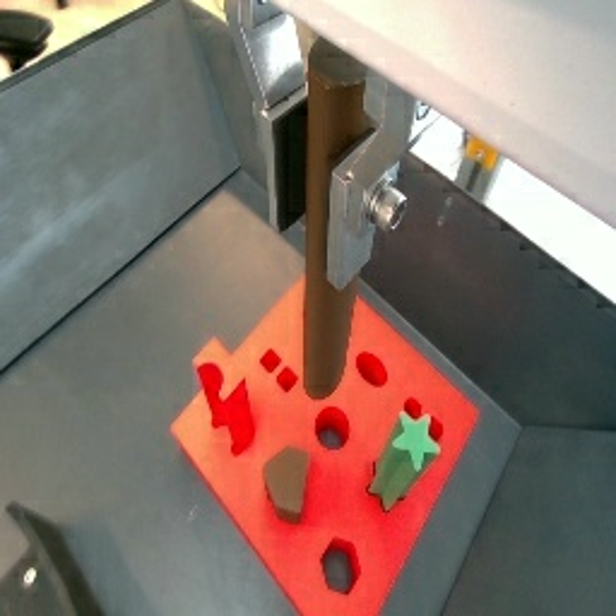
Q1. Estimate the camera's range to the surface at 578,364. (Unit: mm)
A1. ~378 mm.

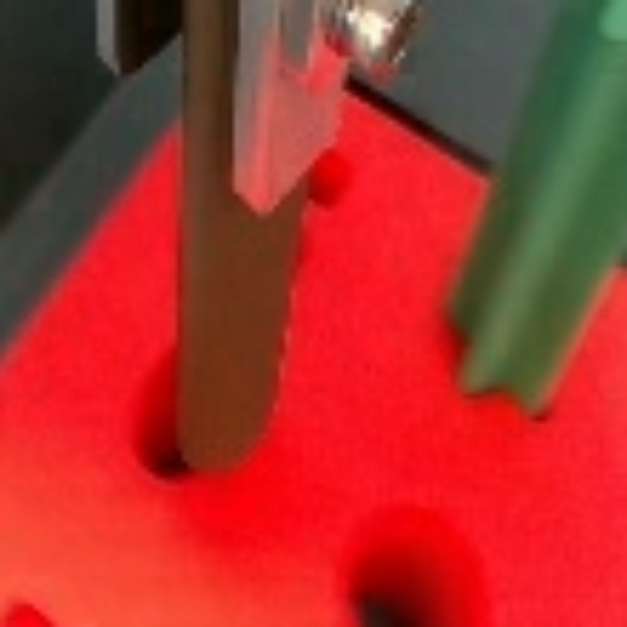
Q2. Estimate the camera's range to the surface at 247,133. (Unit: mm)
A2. ~134 mm.

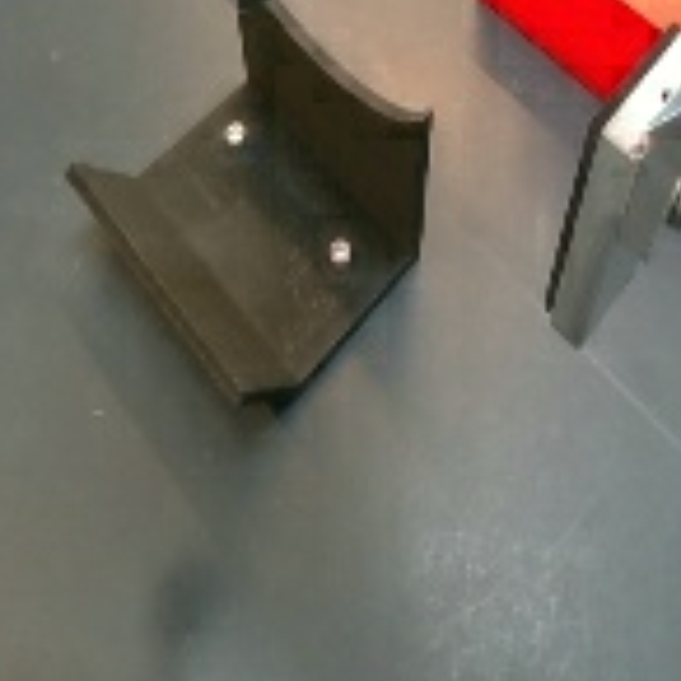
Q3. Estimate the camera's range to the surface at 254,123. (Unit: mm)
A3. ~364 mm.

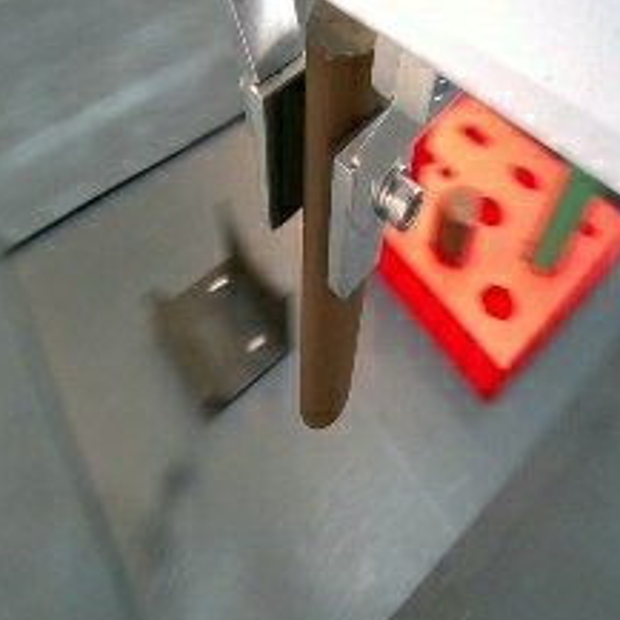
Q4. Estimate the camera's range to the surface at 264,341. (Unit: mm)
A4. ~471 mm.

